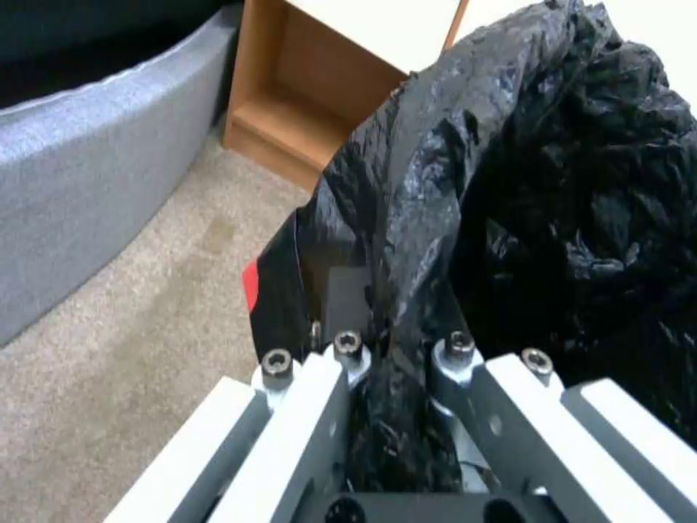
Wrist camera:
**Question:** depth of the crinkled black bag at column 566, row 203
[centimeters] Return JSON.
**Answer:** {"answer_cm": 19.7}

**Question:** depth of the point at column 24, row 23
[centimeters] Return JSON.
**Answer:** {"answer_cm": 31.1}

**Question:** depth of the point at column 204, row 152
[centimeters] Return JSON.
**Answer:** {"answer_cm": 76.3}

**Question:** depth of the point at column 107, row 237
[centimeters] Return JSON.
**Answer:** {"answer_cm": 47.2}

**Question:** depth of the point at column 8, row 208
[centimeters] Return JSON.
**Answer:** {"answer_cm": 31.5}

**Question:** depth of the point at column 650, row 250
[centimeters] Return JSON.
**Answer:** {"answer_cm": 19.1}

